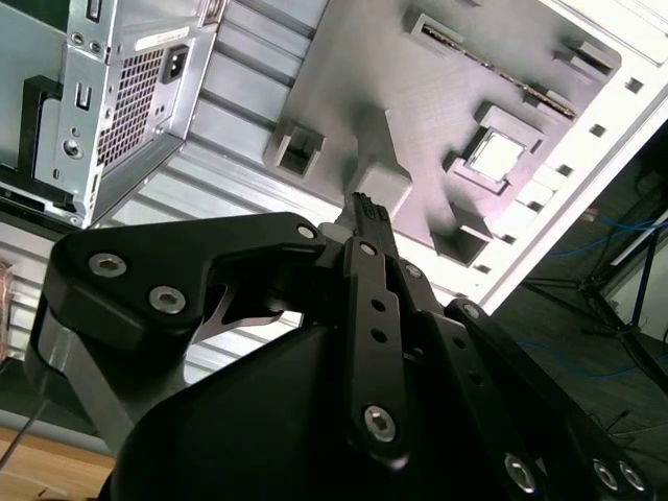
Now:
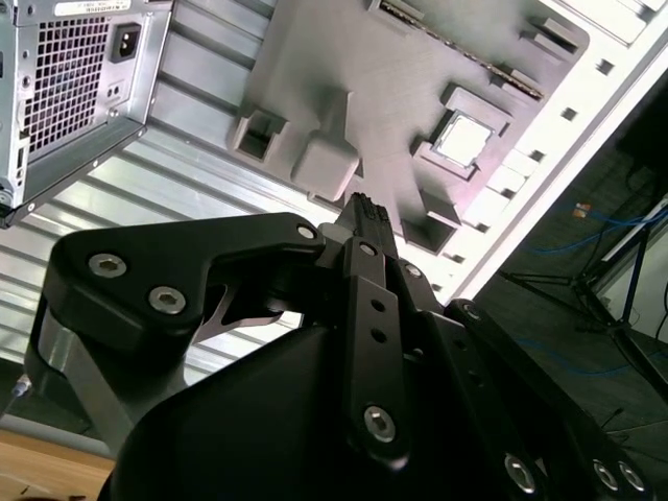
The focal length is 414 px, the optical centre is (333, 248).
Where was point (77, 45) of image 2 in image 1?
[139, 71]
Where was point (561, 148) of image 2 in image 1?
[589, 164]
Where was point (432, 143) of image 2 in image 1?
[466, 159]
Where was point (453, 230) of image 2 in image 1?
[485, 243]
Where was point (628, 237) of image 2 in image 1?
[638, 242]
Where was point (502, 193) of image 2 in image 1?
[530, 206]
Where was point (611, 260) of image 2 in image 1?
[619, 264]
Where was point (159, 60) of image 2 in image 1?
[202, 78]
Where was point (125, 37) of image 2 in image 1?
[174, 58]
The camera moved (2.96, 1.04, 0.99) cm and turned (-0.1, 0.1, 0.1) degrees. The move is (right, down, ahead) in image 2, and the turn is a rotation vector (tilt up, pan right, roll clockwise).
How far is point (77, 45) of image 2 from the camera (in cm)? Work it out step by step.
Same point in image 1: (139, 71)
Lens distortion: small
Without the rotation = (139, 71) rotated by (0.1, -0.1, -0.1) degrees = (138, 70)
Parallax in x = 138 - 77 = 61 px
Pixels from centre = 138 - 333 = -195 px
Depth = (focal length × move right - pixels from centre × move ahead) / parallax = (414 × 2.96 - (-195) × 0.99) / 61 = (1225.44 - (-193.05)) / 61 = 1418.49 / 61 = 23.3 cm
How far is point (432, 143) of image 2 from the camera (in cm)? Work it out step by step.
Same point in image 1: (466, 159)
Lens distortion: small
Without the rotation = (466, 159) rotated by (0.1, -0.1, -0.1) degrees = (465, 158)
Parallax in x = 465 - 432 = 33 px
Pixels from centre = 465 - 333 = 132 px
Depth = (focal length × move right - pixels from centre × move ahead) / parallax = (414 × 2.96 - 132 × 0.99) / 33 = (1225.44 - 130.68) / 33 = 1094.76 / 33 = 33.2 cm
